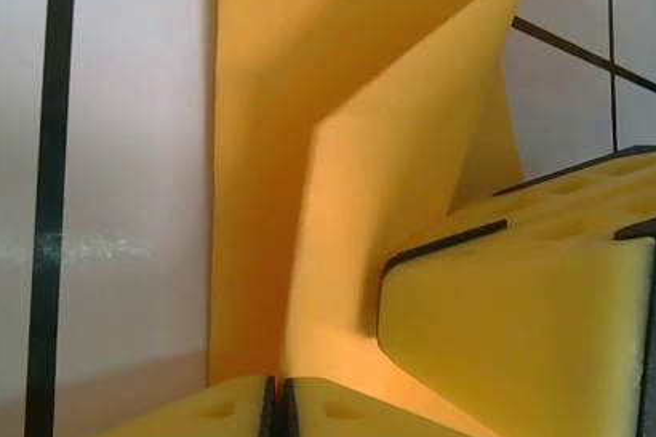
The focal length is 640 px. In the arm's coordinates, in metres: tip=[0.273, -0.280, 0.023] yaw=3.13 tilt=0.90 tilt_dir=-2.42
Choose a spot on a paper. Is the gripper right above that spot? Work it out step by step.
Paper: pixel (356, 108)
Where the gripper would land: (219, 388)
Offset right in the image ≈ 0.012 m
Offset up in the image ≈ 0.045 m
Image right, in the arm's axes = (cos(yaw), sin(yaw)) = (cos(3.13), sin(3.13)) = (-1.000, 0.012)
Image up, in the arm's axes = (-sin(yaw), cos(yaw)) = (-0.012, -1.000)
Move = offset right * image right + offset up * image up = 0.012 * (-1.000, 0.012) + 0.045 * (-0.012, -1.000) = (-0.013, -0.045) m
Target = tip + move = (0.273, -0.280) + (-0.013, -0.045) = (0.260, -0.325) m
Distance to move = sqrt((-0.013)^2 + (-0.045)^2) = 0.047 m
Lined up (within 0.02 m)? 0.047 >= 0.02, so no
